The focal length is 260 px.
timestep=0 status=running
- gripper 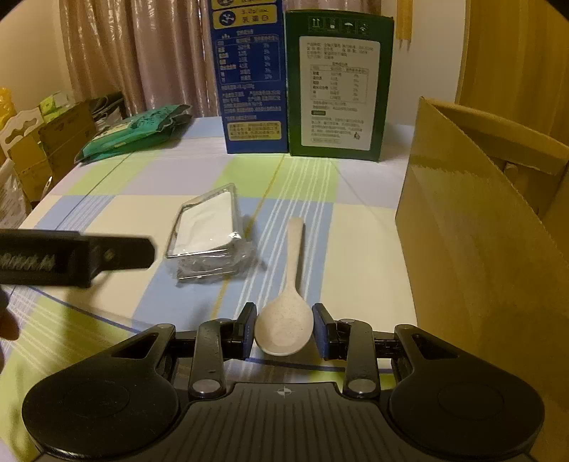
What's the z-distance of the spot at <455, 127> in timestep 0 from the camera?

Estimated at 11.5 cm.

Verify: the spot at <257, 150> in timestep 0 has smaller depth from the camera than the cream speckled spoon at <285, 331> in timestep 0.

no

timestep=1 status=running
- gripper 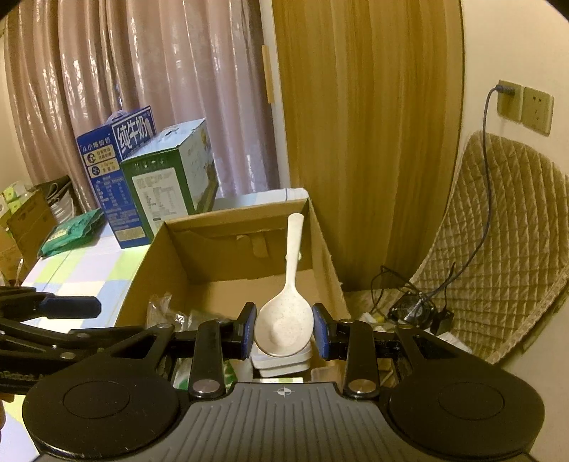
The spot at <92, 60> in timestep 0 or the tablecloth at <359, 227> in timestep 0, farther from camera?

Looks like the spot at <92, 60> in timestep 0.

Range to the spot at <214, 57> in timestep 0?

It's 26.4 cm away.

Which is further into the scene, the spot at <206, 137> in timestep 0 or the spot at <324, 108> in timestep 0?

The spot at <206, 137> in timestep 0 sits farther back.

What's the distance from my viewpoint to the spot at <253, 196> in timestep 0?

It's roughly 28.9 cm from the lens.

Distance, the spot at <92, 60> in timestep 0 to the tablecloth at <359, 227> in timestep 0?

Straight line: 184.2 cm.

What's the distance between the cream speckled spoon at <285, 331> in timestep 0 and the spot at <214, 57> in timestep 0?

My estimate is 32.0 cm.

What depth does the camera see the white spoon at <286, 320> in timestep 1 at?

Maybe 14.4 cm.

